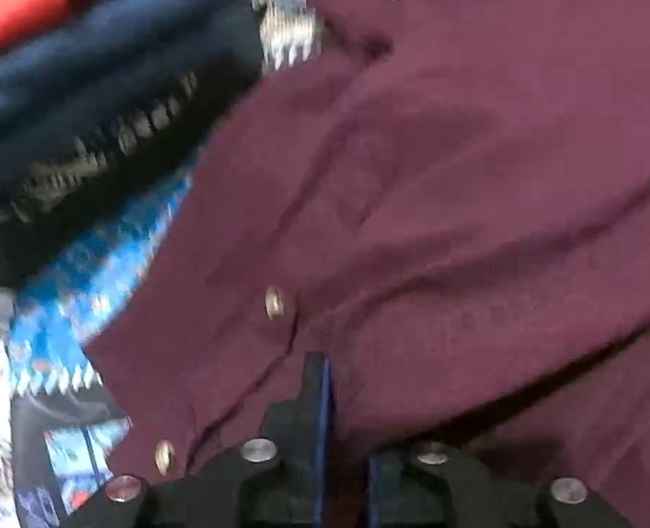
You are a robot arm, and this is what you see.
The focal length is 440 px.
[request] How much distance separates the camera from the surface at (544,10)? Measure in m.
[reply] approx. 0.205 metres
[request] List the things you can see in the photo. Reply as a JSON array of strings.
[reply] ["maroon cloth garment with buttons", "blue patterned item with a white zigzag edge", "dark navy and black fabric", "bright red item", "black gripper fingers"]
[request] what is distance of the large maroon button shirt at pixel (527,152) to the camera
Measure in m.
[reply] approx. 0.161 metres
[request] Please tell me the depth of the surface at (49,449) as seen from the camera. Measure in m.
[reply] approx. 0.217 metres
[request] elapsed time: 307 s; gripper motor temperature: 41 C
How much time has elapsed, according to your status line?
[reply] The elapsed time is 307 s.
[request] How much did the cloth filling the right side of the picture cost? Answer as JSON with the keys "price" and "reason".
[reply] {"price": null, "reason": "The price can't be told from the photo."}
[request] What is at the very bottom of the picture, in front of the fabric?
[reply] Your black gripper fingers
